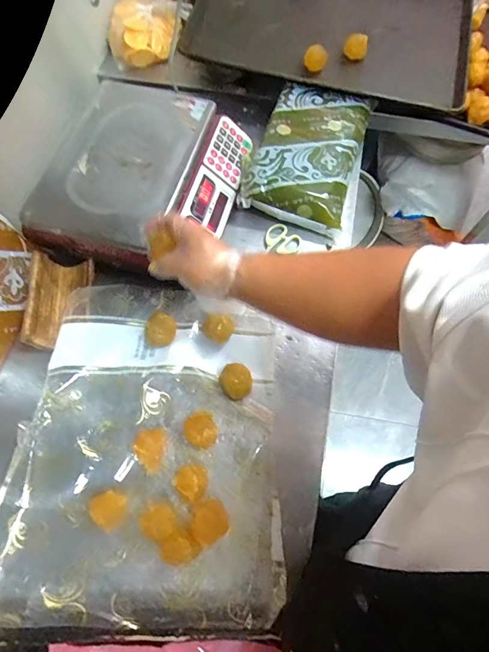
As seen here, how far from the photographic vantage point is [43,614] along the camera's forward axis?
43.2cm

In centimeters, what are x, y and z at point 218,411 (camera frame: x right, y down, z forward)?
(-3.9, 13.2, 56.2)

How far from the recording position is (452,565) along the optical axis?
7.13 inches

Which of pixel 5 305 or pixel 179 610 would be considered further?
pixel 5 305

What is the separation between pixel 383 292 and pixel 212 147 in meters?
0.465

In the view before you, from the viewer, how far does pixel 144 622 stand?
1.477ft

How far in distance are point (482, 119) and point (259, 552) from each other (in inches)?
36.62

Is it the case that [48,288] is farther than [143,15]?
No

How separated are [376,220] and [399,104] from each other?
62.0 centimetres

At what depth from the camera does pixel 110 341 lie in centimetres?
57.9

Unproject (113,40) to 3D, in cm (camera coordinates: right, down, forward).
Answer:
(-31.5, -68.6, 87.7)

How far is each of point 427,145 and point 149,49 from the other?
31.89 inches

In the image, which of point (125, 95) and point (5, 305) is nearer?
point (5, 305)

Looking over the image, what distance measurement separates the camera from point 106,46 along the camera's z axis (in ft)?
2.879

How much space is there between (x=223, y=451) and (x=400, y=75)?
99.4cm

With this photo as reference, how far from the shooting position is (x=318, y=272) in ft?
1.282

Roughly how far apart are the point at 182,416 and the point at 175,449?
0.160 feet

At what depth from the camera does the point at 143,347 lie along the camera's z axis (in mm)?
601

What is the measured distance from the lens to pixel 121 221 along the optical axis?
0.575m

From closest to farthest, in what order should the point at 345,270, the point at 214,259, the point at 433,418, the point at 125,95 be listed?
the point at 433,418, the point at 345,270, the point at 214,259, the point at 125,95

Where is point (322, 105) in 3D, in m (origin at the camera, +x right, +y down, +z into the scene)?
(0.159, -0.450, 0.744)

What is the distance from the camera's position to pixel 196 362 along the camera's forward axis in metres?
0.589

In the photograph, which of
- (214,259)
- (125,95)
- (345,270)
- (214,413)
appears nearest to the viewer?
(345,270)
